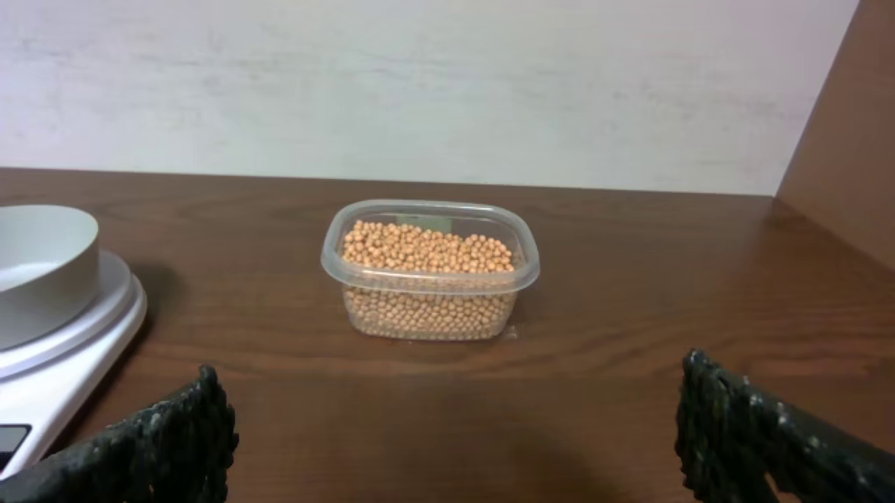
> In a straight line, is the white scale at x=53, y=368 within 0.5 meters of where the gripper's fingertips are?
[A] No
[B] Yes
[B] Yes
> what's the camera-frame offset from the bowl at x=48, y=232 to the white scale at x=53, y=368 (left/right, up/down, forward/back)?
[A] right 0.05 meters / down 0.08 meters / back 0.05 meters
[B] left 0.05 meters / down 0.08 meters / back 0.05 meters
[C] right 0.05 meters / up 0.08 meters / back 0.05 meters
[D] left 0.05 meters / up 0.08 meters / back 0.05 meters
[A] right 0.05 meters / down 0.08 meters / back 0.05 meters
